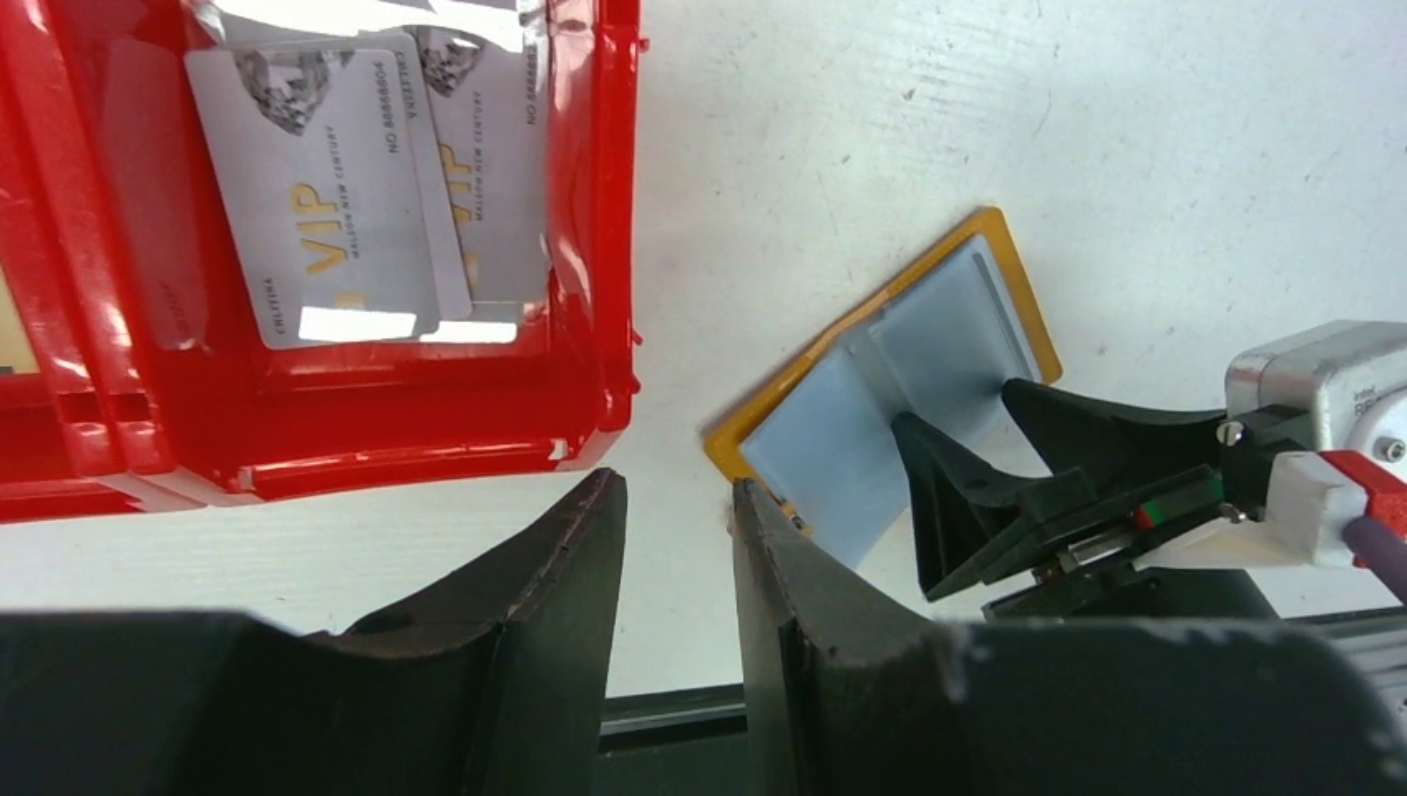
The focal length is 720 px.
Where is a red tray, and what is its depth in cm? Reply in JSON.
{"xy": [246, 423], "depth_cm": 21.6}
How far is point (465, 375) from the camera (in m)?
0.256
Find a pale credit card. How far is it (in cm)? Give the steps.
Location: (306, 125)
Opposite edges: (289, 50), (344, 340)
Span in the image = sqrt((344 - 289)^2 + (340 - 50)^2) = 295 px
Real span: about 8.4 cm
Depth = focal length * real span / span in the image = 720 * 8.4 / 295 = 20.5 cm
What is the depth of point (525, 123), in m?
0.225
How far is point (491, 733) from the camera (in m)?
0.062
